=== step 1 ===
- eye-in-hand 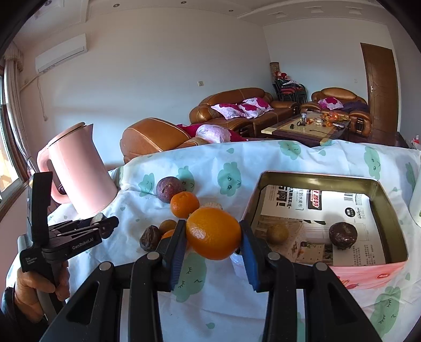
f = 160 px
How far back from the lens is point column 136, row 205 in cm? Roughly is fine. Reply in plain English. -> It's roughly 31 centimetres from the lens.
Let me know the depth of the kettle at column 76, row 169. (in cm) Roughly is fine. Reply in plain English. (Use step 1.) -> I'd estimate 28 centimetres.
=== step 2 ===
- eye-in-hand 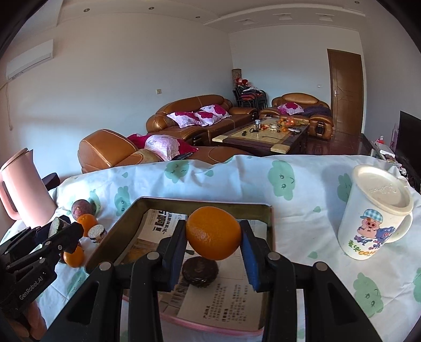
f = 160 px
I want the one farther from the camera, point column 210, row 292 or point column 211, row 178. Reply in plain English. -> The more distant is point column 211, row 178.
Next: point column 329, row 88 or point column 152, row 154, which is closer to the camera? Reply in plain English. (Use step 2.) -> Should be point column 152, row 154.
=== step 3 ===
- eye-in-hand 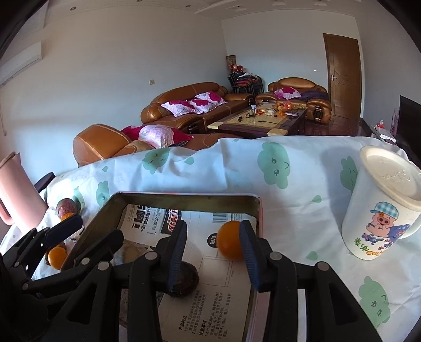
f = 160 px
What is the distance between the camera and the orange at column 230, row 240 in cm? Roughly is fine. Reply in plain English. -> Close to 14 centimetres.
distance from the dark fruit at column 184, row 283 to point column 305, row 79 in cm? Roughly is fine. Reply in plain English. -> Roughly 411 centimetres.
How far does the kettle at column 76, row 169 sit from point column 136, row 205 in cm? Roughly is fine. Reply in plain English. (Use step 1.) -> Best guess: 17 centimetres.
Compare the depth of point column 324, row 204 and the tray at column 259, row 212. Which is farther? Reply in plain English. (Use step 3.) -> That would be point column 324, row 204.
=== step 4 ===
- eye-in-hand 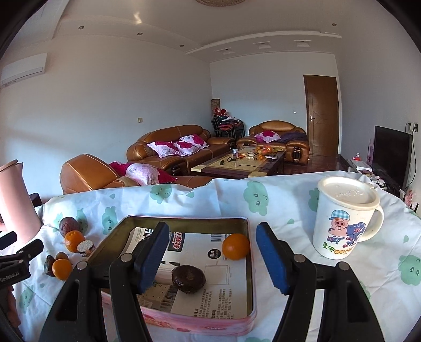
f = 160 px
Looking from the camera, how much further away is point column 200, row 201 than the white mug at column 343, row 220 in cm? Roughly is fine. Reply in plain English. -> Looks like 14 centimetres.
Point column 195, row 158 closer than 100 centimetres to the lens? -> No
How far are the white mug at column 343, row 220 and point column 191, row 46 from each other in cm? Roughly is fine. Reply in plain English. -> Just about 428 centimetres.
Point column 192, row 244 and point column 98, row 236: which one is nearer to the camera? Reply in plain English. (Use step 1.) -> Point column 192, row 244, I think.
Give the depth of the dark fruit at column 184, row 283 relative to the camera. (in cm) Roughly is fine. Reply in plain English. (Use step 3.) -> Its depth is about 12 centimetres.
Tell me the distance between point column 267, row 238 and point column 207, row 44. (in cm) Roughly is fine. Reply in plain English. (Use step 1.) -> It comes to 339 centimetres.
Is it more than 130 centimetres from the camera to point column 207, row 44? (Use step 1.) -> Yes
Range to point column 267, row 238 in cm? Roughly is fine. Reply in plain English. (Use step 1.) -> Its depth is about 18 centimetres.
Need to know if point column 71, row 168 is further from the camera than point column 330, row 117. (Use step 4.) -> No
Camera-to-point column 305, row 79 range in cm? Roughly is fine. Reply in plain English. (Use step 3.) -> Maybe 283 centimetres.
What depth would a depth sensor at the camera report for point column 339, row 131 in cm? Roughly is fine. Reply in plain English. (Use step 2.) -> About 307 centimetres from the camera.
